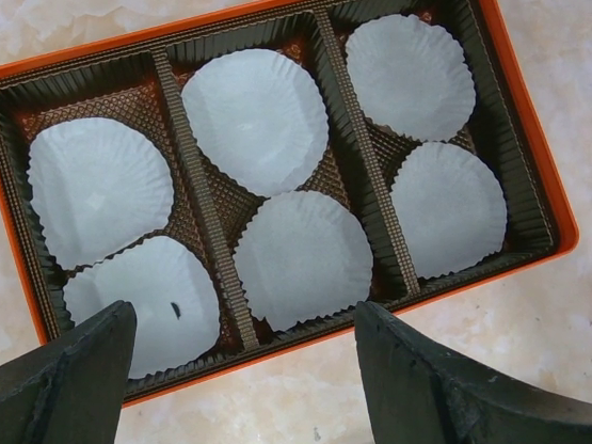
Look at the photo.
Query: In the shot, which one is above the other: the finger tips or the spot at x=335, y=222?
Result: In the shot, the spot at x=335, y=222 is above the finger tips.
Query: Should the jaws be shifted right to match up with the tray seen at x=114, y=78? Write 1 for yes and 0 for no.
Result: 0
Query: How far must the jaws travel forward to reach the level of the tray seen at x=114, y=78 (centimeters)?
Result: 19 cm from the fingertips.
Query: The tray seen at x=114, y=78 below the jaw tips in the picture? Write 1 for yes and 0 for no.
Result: 0.
